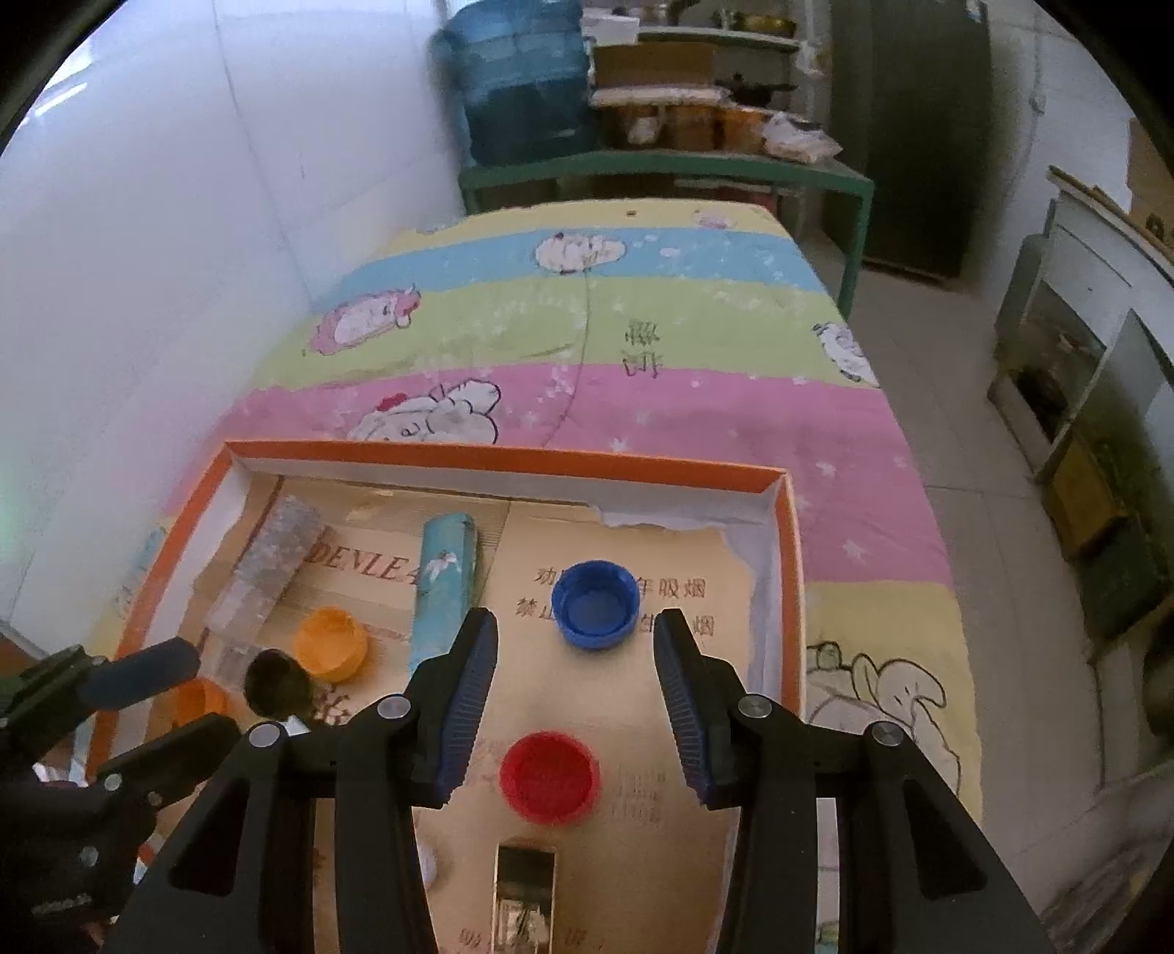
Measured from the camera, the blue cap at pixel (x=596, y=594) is 16 centimeters away.
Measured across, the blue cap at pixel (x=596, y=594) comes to 3 centimeters.
